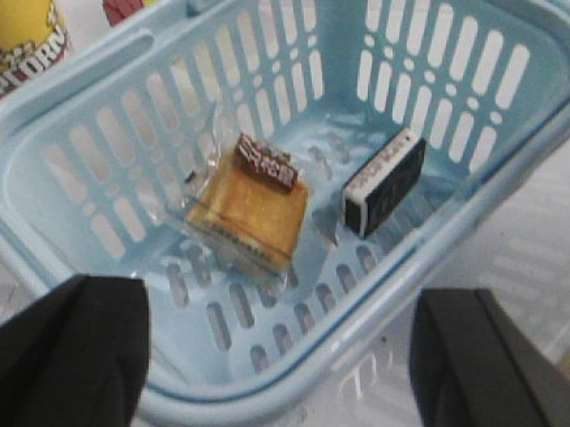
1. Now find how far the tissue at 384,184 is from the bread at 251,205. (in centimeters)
It comes to 9.5 centimeters.
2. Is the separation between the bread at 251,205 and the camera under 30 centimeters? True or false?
False
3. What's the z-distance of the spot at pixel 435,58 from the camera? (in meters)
I'd say 0.510 meters.
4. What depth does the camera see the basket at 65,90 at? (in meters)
About 0.358 meters.
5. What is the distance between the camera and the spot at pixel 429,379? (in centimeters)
10.2 centimeters from the camera.
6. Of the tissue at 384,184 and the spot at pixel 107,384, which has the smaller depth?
The spot at pixel 107,384 sits closer.
